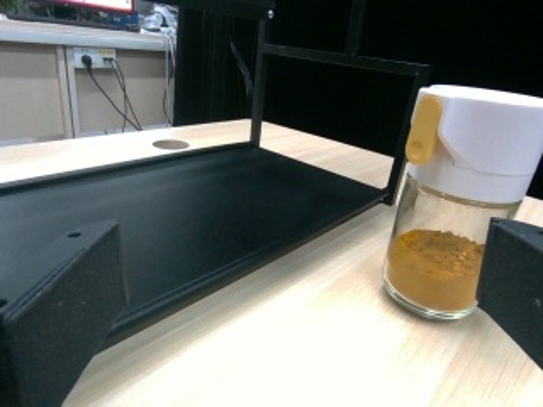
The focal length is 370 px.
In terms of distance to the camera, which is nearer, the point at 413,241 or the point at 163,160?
the point at 413,241

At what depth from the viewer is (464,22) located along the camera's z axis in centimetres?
100.2

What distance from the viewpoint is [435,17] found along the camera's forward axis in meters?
1.047

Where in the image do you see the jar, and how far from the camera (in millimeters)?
(455, 211), 190 millimeters

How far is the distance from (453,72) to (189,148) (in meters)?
0.880

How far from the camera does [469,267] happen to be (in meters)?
0.198

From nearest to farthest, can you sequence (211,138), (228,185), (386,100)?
1. (228,185)
2. (211,138)
3. (386,100)

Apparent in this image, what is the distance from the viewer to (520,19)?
0.919 meters

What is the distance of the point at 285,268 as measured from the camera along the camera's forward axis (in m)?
0.261

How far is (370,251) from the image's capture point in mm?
295

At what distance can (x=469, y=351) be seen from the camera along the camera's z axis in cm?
20.4

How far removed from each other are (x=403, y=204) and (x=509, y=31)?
1.000 metres

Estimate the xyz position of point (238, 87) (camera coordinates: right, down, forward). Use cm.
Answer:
(-14.4, -50.5, 160.3)

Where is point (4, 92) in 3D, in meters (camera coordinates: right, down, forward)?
(-0.980, -0.407, 1.340)

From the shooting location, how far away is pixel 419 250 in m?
0.207

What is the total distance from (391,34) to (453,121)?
111.9 cm

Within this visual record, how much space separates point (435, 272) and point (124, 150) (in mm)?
400

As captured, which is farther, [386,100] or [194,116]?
[194,116]
